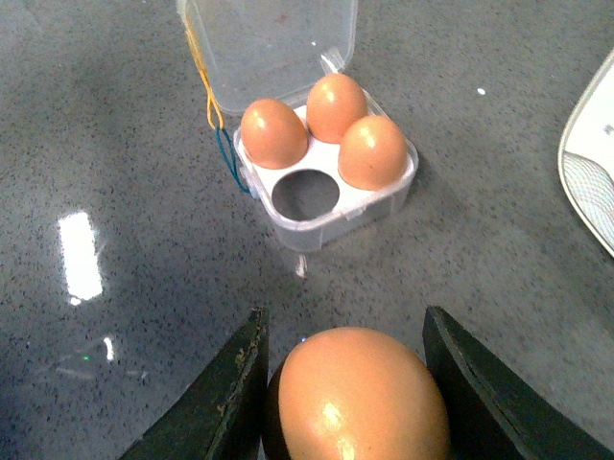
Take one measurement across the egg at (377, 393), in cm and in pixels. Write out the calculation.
Physical size ~ 3.7 cm
Opposite edges: (268, 393), (439, 393)
Apparent size = 439 - 268 = 171 px
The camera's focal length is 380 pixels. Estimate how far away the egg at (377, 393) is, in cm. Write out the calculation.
Depth = focal length * physical size / apparent size = 380 * 3.7 / 171 = 8.2 cm
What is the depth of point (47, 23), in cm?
44.4
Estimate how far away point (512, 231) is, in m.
0.24
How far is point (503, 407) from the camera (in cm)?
6.5
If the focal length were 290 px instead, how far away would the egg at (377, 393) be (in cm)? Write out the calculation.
Depth = focal length * physical size / apparent size = 290 * 3.7 / 171 = 6.3 cm
